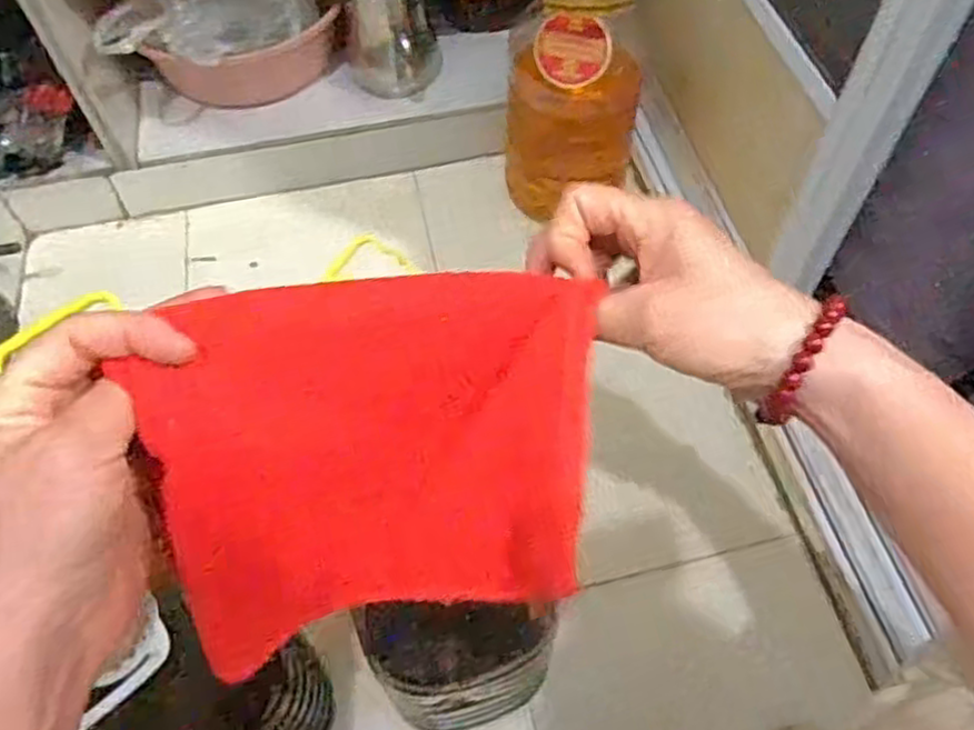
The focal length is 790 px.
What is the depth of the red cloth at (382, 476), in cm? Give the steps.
Endpoints: (101, 372), (591, 372)
Actual size ≈ 18.9 cm
Size in the image = 591 - 101 = 490 px
Distance = focal length * actual size / size in the image = 790 * 18.9 / 490 = 30.5 cm
